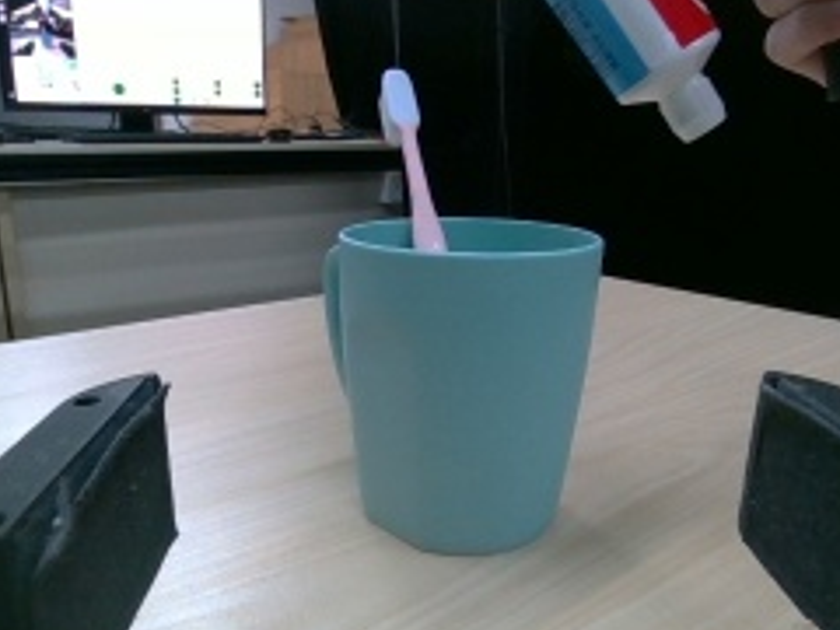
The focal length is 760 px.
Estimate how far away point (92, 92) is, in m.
1.629
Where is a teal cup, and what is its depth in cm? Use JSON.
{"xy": [460, 323], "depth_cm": 21.9}
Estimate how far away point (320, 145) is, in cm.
134.9
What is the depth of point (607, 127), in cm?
144.6
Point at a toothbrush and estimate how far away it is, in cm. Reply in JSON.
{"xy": [400, 99], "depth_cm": 30.0}
